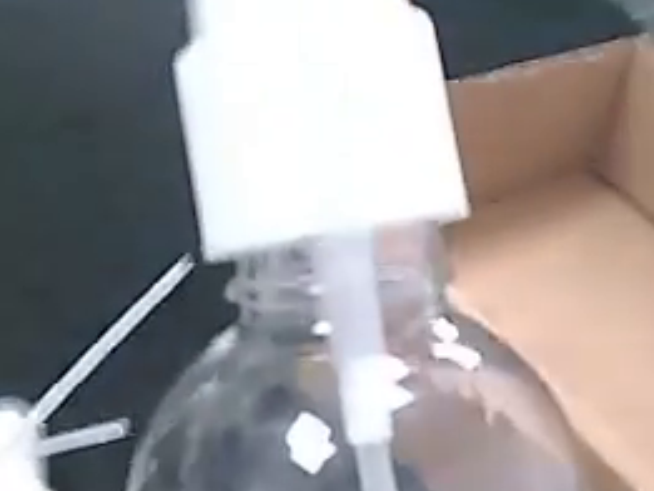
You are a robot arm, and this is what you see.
Input: I'm trying to figure out how much farther back the surface at (63,144) is than the surface at (13,392). Any idea?
Output: 7.3 centimetres
Input: How much distance lies between the surface at (13,392) and the surface at (529,21), point to point?
Output: 29.3 centimetres
Input: How far is the surface at (529,21) from where the picture was taken?
Output: 48.6 centimetres
Input: please estimate depth for the surface at (632,51)
Output: 38.2 centimetres
Input: How far from the camera would you say the surface at (31,21) is?
Output: 40.1 centimetres
Input: Determine the distance from the surface at (63,144) to the surface at (6,226).
Output: 4.2 centimetres
Input: What depth would a depth sensor at the camera report for the surface at (469,261)?
Output: 35.1 centimetres
